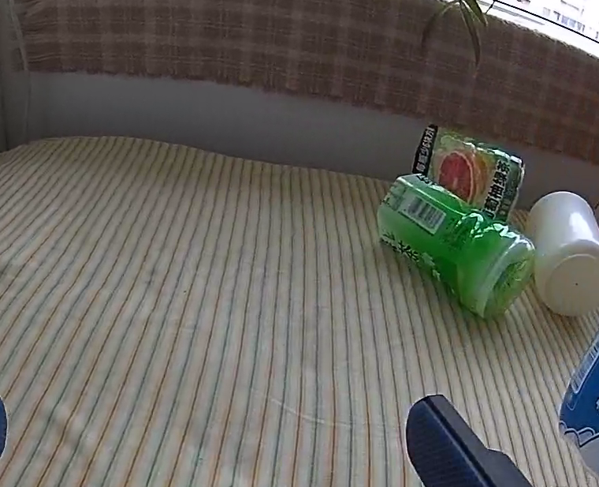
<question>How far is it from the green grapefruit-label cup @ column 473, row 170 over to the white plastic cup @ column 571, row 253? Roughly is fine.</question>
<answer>11 centimetres</answer>
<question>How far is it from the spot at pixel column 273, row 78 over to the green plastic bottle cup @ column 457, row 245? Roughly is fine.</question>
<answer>26 centimetres</answer>
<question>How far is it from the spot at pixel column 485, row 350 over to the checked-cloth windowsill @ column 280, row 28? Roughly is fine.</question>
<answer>35 centimetres</answer>
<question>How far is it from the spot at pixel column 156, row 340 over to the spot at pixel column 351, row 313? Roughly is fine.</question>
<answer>13 centimetres</answer>
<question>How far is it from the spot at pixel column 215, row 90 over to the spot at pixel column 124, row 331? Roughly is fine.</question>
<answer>31 centimetres</answer>
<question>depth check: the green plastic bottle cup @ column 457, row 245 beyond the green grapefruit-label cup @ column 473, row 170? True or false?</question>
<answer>false</answer>
